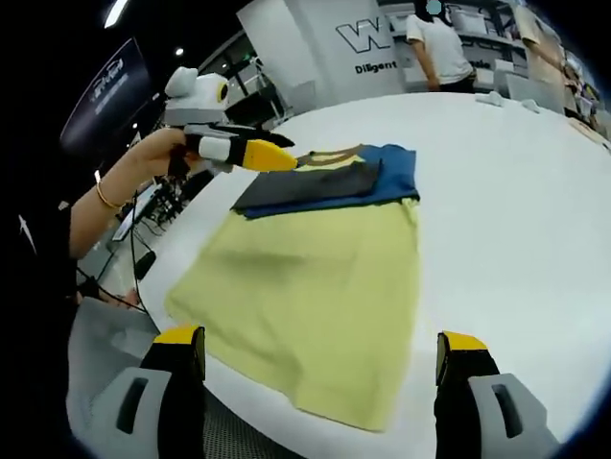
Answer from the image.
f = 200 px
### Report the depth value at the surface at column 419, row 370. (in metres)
0.10 m

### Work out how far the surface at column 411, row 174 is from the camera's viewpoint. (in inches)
10 in

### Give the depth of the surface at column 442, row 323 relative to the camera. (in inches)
5 in

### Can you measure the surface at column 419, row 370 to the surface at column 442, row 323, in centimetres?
4 cm

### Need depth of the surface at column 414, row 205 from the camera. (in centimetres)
22 cm

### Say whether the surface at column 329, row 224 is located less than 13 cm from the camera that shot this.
No

